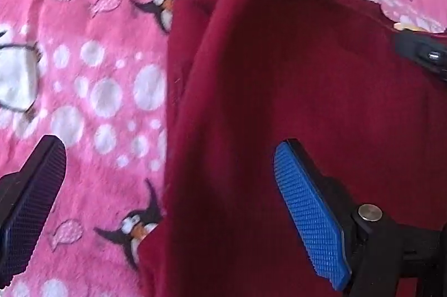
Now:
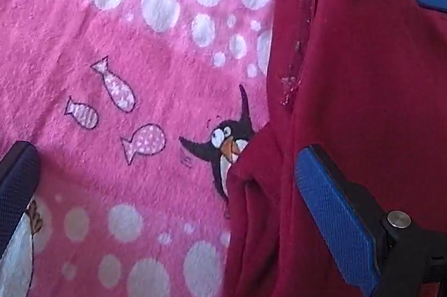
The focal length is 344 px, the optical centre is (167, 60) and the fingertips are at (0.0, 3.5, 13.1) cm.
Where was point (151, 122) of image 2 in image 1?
[70, 218]
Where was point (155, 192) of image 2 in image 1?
[75, 270]
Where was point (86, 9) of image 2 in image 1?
[9, 140]
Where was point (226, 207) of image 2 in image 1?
[139, 279]
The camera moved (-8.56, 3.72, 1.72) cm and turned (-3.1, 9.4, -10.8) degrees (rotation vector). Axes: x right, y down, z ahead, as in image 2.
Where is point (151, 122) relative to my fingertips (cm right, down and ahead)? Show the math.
In image 1: (70, 218)
Lens distortion: too large to triangulate
Depth by eye ≈ 13.7 cm
Right of the camera = (x - centre x) * depth / focal length = (151 - 167) * 13.7 / 344 = -0.6 cm
Down from the camera = (y - centre y) * depth / focal length = (122 - 60) * 13.7 / 344 = 2.5 cm
From the fingertips = (right, down, depth) - fingertips = (-0.6, 2.5, 13.7) - (0.0, 3.5, 13.1) = (-0.6, -1.0, 0.6) cm
Between the fingers? maybe
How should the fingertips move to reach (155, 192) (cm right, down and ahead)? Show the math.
In image 1: (75, 270)
Lens distortion: too large to triangulate
Depth by eye ≈ 12.4 cm
Right of the camera ≈ -0.5 cm
Down from the camera ≈ 5.1 cm
From the fingertips = (right, down, depth) - fingertips = (-0.5, 5.1, 12.4) - (0.0, 3.5, 13.1) = (-0.5, 1.6, -0.7) cm
Between the fingers? maybe
